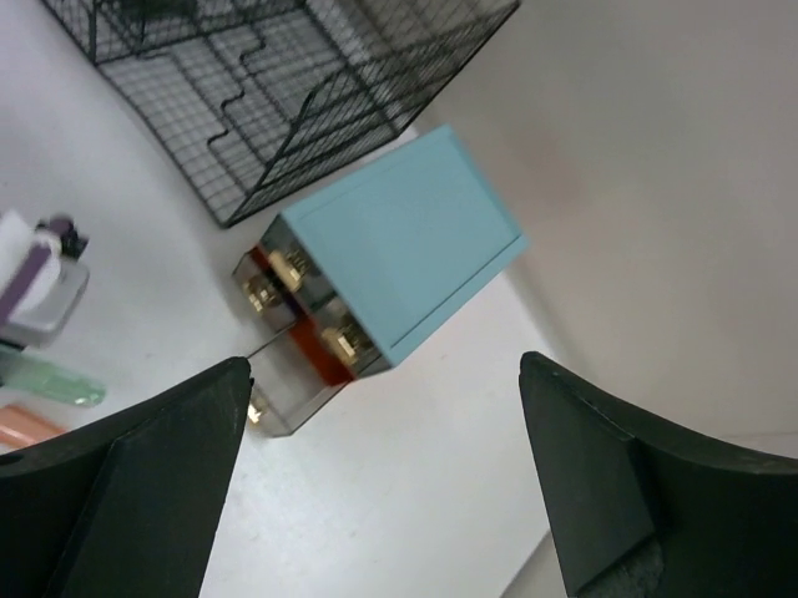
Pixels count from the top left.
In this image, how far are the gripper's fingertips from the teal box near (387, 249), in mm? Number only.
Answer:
307
